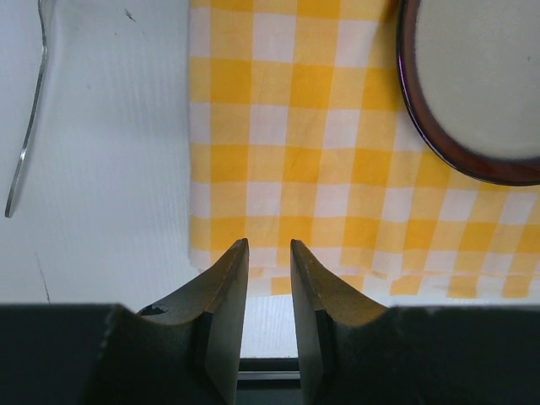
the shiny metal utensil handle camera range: 22 cm
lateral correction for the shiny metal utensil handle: Left
